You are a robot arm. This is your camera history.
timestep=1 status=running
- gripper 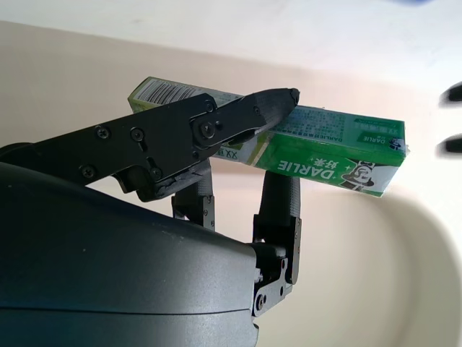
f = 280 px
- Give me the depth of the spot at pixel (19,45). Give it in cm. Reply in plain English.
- 28 cm or so.
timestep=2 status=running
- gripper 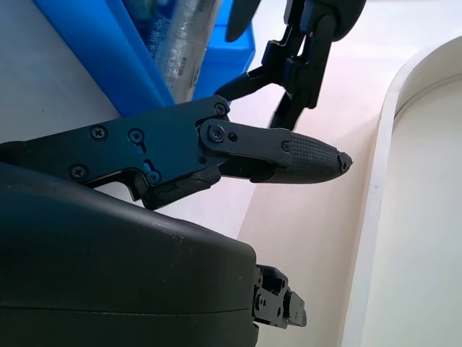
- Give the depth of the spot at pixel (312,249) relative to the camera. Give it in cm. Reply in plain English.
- About 43 cm.
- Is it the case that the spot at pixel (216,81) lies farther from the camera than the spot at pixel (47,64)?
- Yes.
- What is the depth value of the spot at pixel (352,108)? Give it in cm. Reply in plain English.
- 50 cm.
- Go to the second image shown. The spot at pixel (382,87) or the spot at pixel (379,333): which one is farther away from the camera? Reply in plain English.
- The spot at pixel (382,87), by depth.
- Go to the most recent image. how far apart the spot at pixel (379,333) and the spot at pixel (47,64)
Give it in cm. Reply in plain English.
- The distance is about 45 cm.
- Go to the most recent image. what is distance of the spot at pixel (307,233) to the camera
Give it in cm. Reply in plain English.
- About 44 cm.
